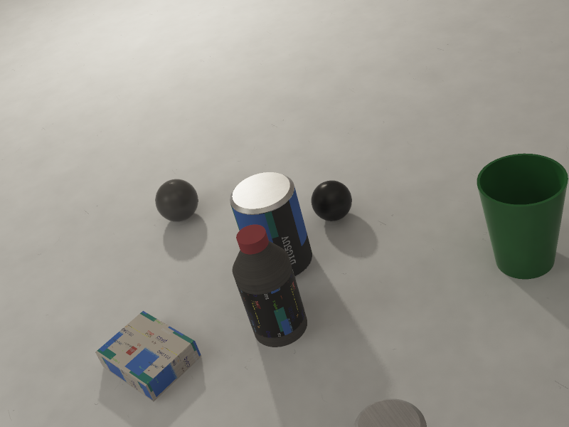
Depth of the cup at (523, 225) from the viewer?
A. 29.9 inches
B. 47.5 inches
A
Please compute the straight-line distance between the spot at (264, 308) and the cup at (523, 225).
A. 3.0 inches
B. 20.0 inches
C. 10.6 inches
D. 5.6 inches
C
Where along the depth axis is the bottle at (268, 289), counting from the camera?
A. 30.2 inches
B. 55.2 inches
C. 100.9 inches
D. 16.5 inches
A
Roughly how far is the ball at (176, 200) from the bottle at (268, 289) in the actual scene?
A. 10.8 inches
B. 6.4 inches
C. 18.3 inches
A
